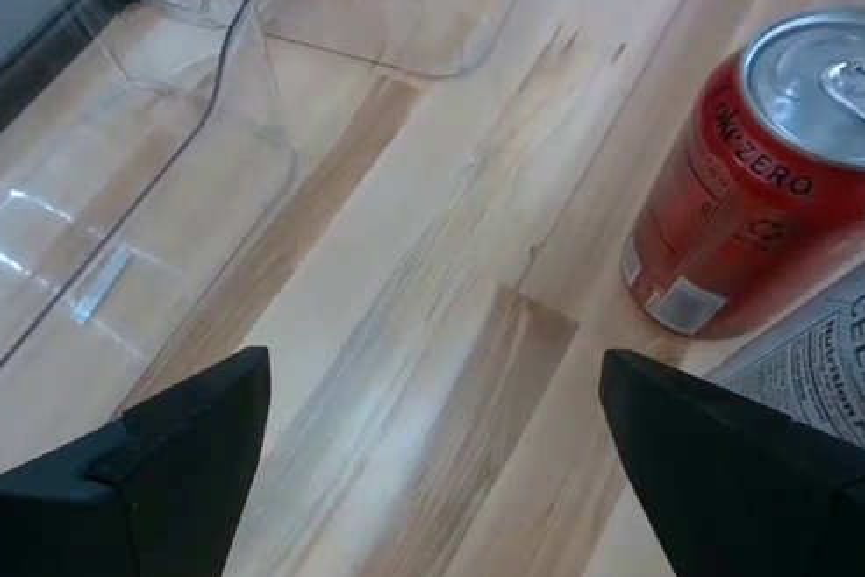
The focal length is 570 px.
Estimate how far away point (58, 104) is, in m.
0.358
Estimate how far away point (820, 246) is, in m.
0.160
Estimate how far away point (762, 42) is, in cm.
15.5
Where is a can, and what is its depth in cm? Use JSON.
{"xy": [802, 163], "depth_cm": 14.4}
